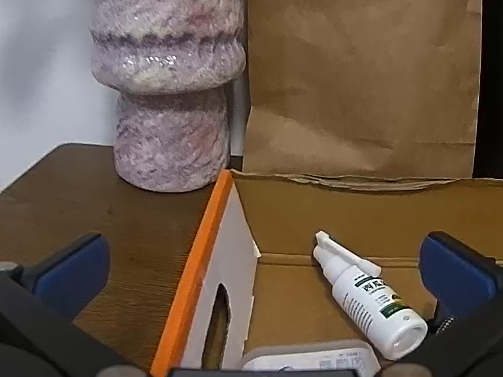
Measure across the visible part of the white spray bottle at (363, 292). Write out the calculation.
Real span ≈ 2.8 cm
Edges: (342, 311), (381, 278)
Span in pixels = √((381 - 342)² + (311 - 278)²) = 51 px
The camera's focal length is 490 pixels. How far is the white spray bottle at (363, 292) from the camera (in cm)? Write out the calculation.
Distance = focal length × real span / span in pixels = 490 × 2.8 / 51 = 26.9 cm
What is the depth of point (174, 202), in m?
0.396
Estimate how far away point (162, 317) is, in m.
0.267
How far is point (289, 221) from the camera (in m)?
0.307
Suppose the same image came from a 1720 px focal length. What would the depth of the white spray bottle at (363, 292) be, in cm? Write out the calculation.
Distance = focal length × real span / span in pixels = 1720 × 2.8 / 51 = 94.4 cm
